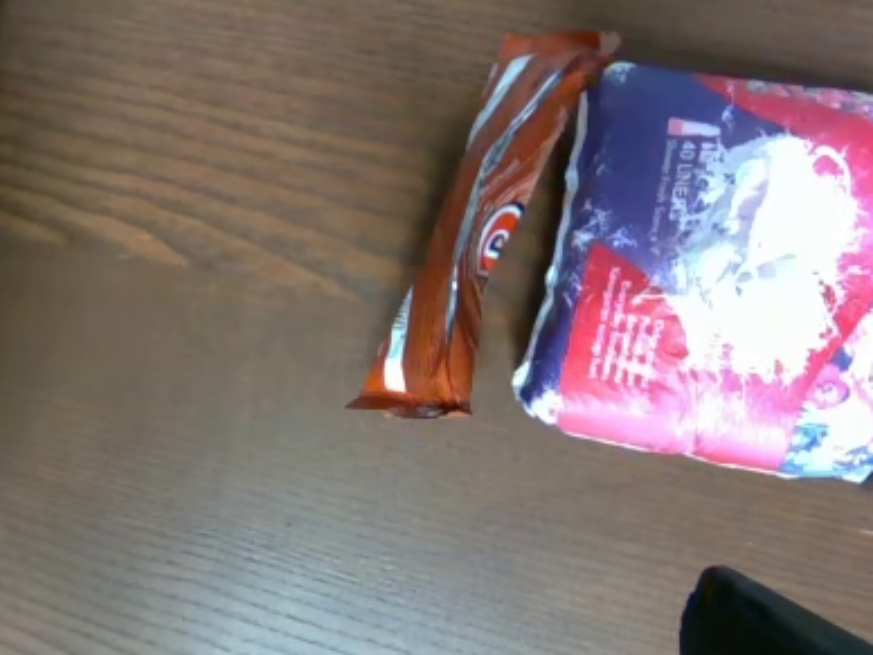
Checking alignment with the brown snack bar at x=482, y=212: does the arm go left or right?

Going by the photo, right.

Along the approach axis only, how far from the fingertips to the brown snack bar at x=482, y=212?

About 20.9 centimeters, forward only.

